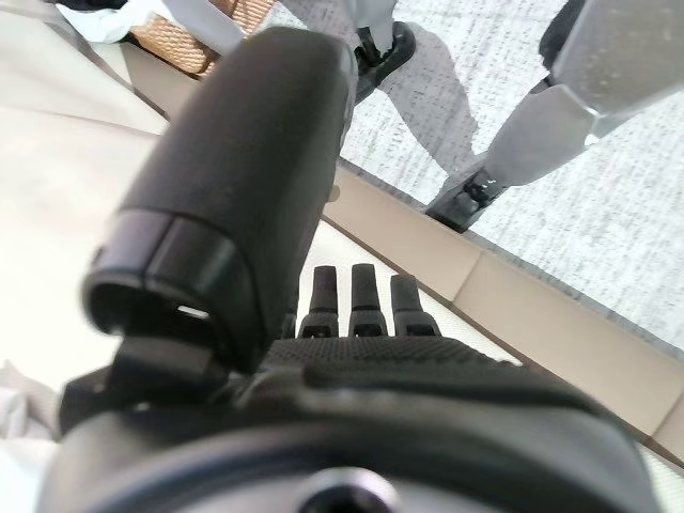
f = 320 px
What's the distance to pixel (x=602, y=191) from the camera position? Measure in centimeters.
Looks like 50.7 cm.
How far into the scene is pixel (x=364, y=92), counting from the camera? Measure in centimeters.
Around 58.4 cm.
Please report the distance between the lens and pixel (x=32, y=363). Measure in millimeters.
It's roughly 271 mm from the lens.
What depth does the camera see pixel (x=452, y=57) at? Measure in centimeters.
Roughly 55.4 cm from the viewpoint.
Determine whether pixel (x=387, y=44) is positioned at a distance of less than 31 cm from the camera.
Nope.
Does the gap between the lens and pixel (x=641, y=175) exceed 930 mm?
Nope.
